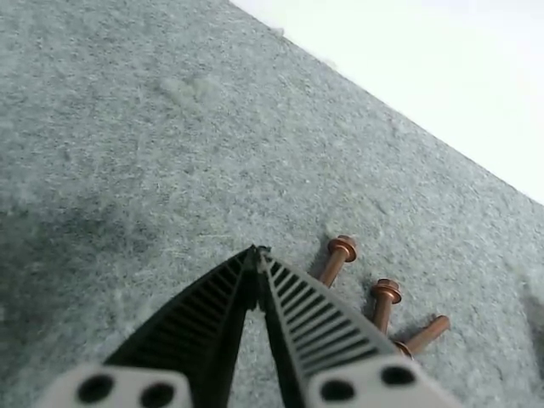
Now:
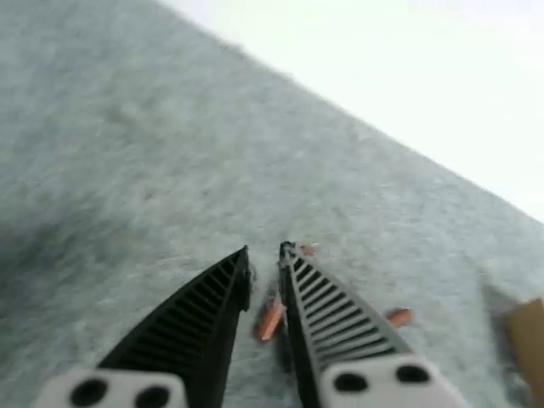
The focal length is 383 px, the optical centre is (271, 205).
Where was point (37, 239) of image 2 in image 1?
[75, 204]
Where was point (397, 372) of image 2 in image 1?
on the gripper
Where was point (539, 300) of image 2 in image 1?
out of view
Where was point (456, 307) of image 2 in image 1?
[496, 314]
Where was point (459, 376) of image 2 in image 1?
[498, 386]
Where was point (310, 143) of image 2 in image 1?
[350, 132]
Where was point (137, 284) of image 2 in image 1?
[173, 259]
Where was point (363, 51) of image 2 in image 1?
[411, 41]
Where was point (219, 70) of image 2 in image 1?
[261, 52]
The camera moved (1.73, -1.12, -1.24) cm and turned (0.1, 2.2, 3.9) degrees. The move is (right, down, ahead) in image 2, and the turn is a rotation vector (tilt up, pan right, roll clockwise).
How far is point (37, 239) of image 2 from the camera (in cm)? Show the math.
Match in image 1: (75, 204)
Lens distortion: small
Without the rotation = (75, 204) rotated by (-0.1, -2.2, -3.9) degrees = (56, 219)
Parallax in y = 219 - 239 = -20 px
Pixels from centre = 219 - 205 = 14 px
Depth = (focal length * move down - pixels from centre * move ahead) / parallax = (383 * (-1.12) - 14 * (-1.24)) / (-20) = (-428.96 - (-17.36)) / (-20) = -411.6 / (-20) = 20.6 cm
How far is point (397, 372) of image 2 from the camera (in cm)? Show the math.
Match in image 1: it moves with the camera, so can't triangulate
Depth ~ 7.5 cm
